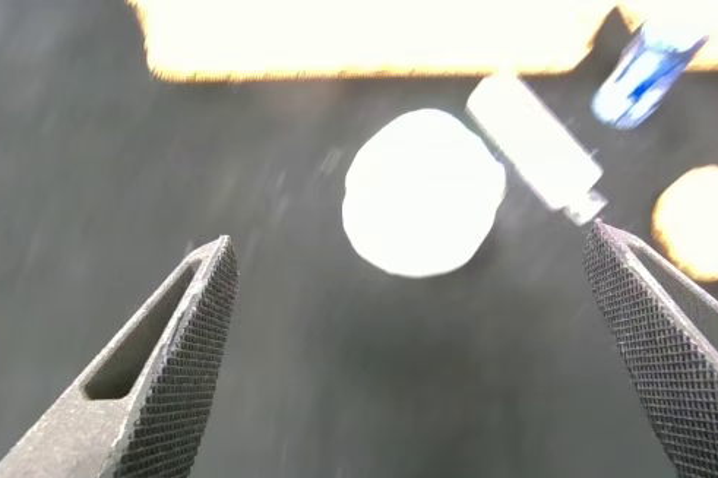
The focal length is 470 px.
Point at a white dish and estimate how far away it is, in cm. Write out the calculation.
Location: (423, 190)
Opposite edges: (374, 265), (467, 127)
Span in pixels = sqrt((467 - 374)**2 + (265 - 127)**2) = 166 px
Real span ~ 11.8 cm
Distance = focal length * real span / span in pixels = 470 * 11.8 / 166 = 33.4 cm
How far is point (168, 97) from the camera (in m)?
0.37
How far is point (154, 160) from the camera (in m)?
0.34
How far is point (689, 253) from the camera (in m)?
0.35
